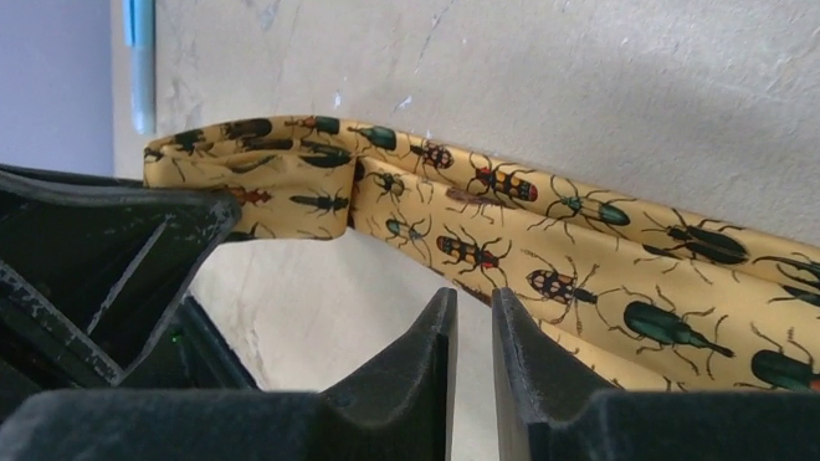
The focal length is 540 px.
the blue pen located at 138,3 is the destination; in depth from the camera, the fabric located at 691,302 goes farther
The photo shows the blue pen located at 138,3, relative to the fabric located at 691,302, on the left.
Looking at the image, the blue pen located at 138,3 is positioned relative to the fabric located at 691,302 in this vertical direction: up.
